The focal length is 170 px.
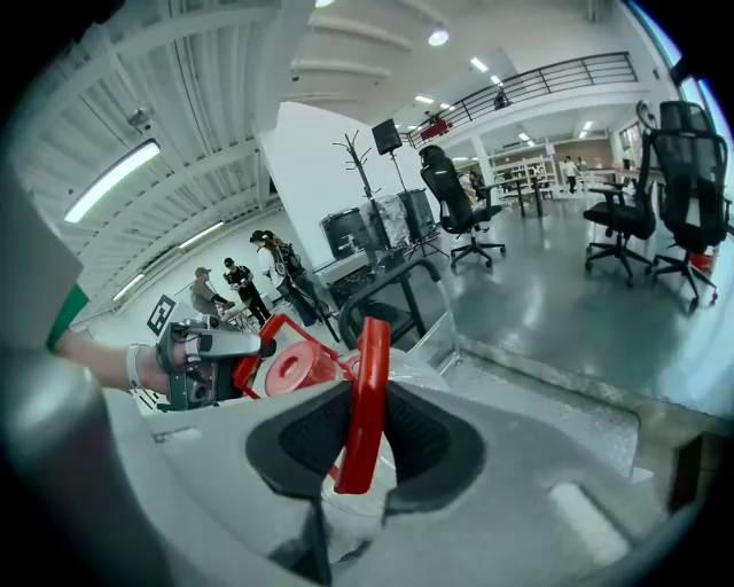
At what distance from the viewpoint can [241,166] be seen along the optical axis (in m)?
2.072

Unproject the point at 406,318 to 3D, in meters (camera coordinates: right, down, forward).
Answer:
(0.270, 0.167, 1.219)

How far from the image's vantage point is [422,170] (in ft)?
4.574

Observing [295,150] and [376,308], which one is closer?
[376,308]

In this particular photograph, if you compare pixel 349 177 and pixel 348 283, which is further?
pixel 349 177

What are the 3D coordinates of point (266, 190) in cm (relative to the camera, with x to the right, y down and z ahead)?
(-215.3, -219.3, 302.2)

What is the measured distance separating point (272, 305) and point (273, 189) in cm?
294.1

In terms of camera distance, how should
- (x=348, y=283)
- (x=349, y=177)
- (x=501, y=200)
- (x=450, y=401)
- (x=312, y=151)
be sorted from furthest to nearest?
(x=501, y=200), (x=349, y=177), (x=312, y=151), (x=348, y=283), (x=450, y=401)

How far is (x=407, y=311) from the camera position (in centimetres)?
129.4

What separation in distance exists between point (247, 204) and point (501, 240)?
5.133 metres

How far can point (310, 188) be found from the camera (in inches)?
77.61

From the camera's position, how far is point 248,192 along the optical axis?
292.7 centimetres

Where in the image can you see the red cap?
[295,367]

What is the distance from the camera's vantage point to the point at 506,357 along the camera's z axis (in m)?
0.717

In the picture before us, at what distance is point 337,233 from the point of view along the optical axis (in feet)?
7.269

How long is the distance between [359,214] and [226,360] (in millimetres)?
2512

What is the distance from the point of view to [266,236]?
2.064m

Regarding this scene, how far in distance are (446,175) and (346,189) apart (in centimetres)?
169.2
